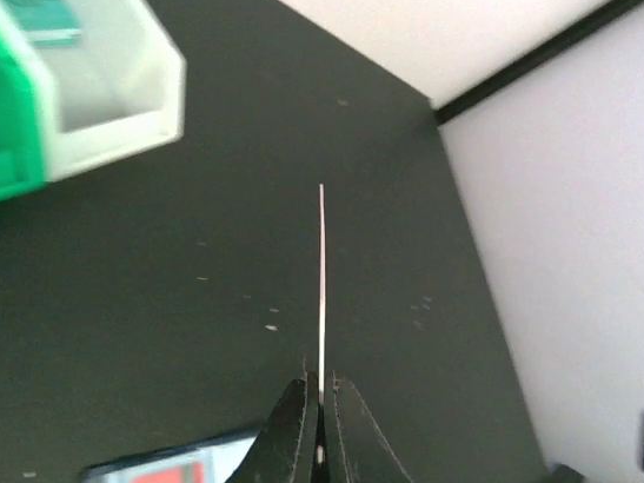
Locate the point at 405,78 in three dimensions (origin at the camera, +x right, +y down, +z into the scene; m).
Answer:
(0.163, -0.318, 0.904)

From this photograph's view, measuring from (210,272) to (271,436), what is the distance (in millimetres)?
340

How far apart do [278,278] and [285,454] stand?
389mm

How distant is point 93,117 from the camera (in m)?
0.367

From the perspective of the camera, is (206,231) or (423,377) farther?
(423,377)

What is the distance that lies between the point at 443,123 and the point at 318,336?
66.5cm

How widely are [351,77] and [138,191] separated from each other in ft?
1.474

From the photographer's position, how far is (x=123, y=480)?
279mm

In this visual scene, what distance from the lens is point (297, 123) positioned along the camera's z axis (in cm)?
56.9

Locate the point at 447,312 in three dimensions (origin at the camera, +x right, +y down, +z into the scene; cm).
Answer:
(17.8, 10.1, 65.6)

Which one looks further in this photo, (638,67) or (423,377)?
(638,67)

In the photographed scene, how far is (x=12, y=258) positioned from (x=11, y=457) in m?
0.118

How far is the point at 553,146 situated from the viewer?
81.1 cm

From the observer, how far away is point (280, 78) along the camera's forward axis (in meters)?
0.580

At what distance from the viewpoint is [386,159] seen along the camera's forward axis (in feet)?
2.284

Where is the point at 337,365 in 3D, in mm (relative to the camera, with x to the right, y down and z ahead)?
(15, 124, 462)

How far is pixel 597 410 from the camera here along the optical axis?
718mm

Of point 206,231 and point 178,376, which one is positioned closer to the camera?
point 178,376

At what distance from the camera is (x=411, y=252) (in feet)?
2.116

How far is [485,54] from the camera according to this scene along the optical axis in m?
0.879

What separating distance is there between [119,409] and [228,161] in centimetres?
25.0

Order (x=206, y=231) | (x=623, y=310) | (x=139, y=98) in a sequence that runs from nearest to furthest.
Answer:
(x=139, y=98) → (x=206, y=231) → (x=623, y=310)

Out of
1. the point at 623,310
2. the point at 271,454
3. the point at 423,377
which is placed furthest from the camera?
the point at 623,310
